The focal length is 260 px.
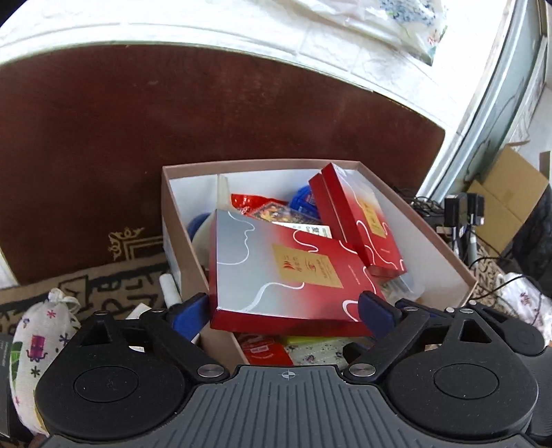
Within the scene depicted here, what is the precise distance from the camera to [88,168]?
0.192m

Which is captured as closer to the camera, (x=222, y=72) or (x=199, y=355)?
(x=199, y=355)

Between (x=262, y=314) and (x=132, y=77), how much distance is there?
22.0 centimetres

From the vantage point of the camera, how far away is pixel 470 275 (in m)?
0.276

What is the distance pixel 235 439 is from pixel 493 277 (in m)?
0.760

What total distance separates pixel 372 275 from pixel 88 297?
31.7 centimetres

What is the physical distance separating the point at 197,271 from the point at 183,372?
0.360ft

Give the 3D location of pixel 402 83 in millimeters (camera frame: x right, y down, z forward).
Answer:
(220, -286, 391)

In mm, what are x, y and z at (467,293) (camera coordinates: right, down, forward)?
(232, 76, 264)

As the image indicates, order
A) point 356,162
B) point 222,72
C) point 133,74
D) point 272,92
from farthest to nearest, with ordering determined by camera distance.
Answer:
point 356,162 → point 272,92 → point 222,72 → point 133,74

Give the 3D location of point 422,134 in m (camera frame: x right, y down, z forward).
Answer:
(0.300, -0.218, 0.479)

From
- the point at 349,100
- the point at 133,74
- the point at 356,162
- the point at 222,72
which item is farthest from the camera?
the point at 356,162

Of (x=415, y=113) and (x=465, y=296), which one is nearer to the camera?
(x=465, y=296)

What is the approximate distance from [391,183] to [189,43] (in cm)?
49.4

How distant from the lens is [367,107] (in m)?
0.346

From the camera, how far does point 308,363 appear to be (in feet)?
0.679

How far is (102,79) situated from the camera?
148mm

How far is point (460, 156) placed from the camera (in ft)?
2.557

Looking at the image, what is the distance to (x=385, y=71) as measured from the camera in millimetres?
350

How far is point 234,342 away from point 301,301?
0.044 meters

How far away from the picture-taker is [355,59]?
0.999 feet

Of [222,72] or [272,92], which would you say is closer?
[222,72]

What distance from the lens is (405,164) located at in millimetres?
517
